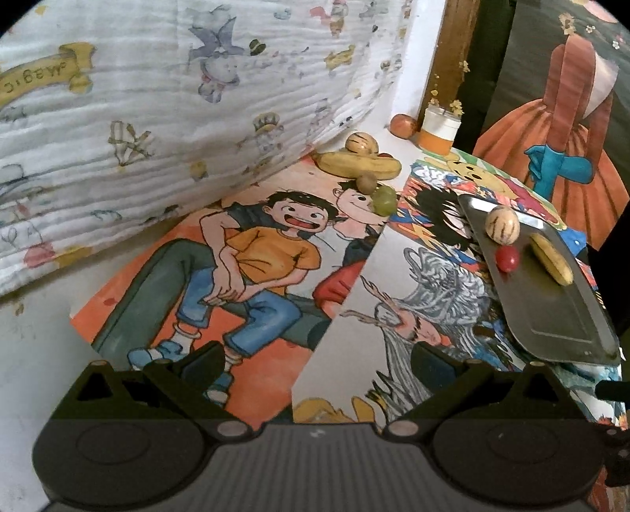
- is the red tomato at (507, 258) nearer to camera compared to the long banana at (356, 164)
- Yes.
- i need the depth for the dark metal tray at (551, 319)
- About 23.8 cm.
- distance camera the brown round fruit at (367, 182)
- About 33.7 cm.
- Tell me how far into the scene the small banana at (551, 259) sits, measured from the camera.
- About 28.4 cm.
- What depth does the camera see the reddish fruit at (403, 125) at?
- About 57.9 cm.
- Does the camera see the printed white blanket at (158, 99) from a shorter distance than the striped tan fruit at (502, 227)?
- Yes.
- how far away is the surface at (293, 289) from the camera in this shot
- About 21.2 cm.
